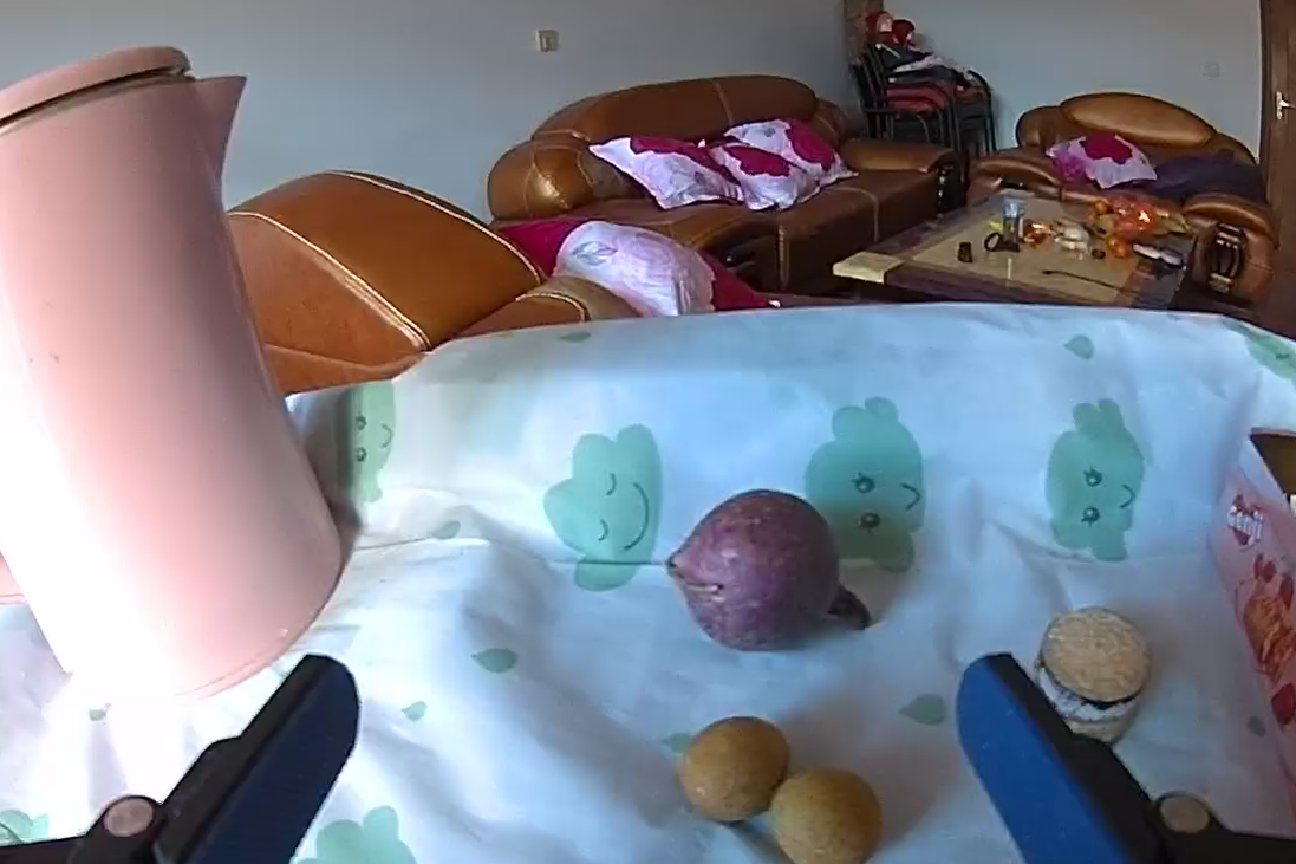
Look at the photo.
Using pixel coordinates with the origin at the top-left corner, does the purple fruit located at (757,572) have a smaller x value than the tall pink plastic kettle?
No
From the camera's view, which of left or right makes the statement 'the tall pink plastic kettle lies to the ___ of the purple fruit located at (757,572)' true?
Left
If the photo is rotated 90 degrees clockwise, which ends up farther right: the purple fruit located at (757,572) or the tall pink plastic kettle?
The tall pink plastic kettle
